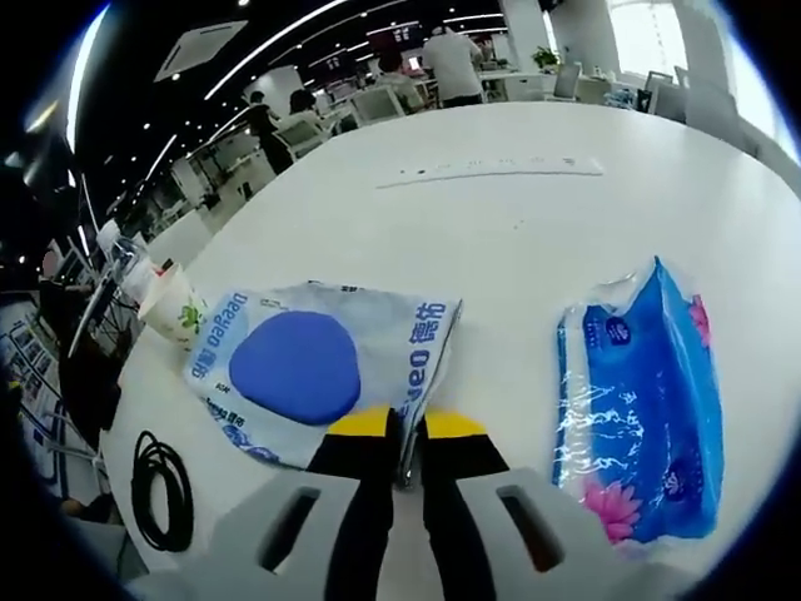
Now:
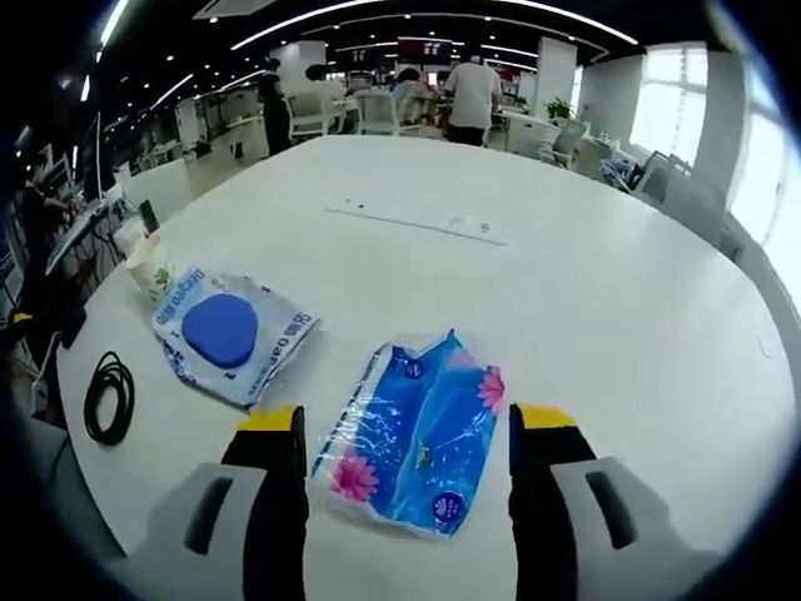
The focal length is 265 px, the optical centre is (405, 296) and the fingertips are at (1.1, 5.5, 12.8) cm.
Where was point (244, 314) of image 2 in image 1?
[326, 333]
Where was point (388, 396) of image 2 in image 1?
[610, 380]
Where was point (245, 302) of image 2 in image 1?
[321, 315]
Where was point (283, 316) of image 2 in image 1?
[394, 317]
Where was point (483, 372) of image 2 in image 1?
[690, 305]
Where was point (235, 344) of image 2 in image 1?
[329, 384]
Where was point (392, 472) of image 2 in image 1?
[654, 479]
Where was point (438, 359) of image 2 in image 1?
[660, 301]
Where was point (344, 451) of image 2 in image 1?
[584, 487]
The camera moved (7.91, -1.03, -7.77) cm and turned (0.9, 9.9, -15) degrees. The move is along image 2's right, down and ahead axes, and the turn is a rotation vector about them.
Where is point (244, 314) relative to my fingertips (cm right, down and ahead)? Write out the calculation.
Match in image 1: (326, 333)
Lens distortion: too large to triangulate
Estimated depth ≈ 23.0 cm
Right of the camera ≈ -16.1 cm
Down from the camera ≈ 1.9 cm
Offset = (right, down, depth) - fingertips = (-16.1, 1.9, 23.0) - (1.1, 5.5, 12.8) = (-17.2, -3.6, 10.2) cm
Between the fingers? no
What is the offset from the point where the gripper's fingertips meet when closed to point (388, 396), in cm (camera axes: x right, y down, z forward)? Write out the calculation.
Match in image 1: (610, 380)
Lens distortion: too large to triangulate
Estimated depth ≈ 18.5 cm
Right of the camera ≈ -1.3 cm
Down from the camera ≈ 7.3 cm
Offset = (right, down, depth) - fingertips = (-1.3, 7.3, 18.5) - (1.1, 5.5, 12.8) = (-2.4, 1.8, 5.7) cm
Between the fingers? no
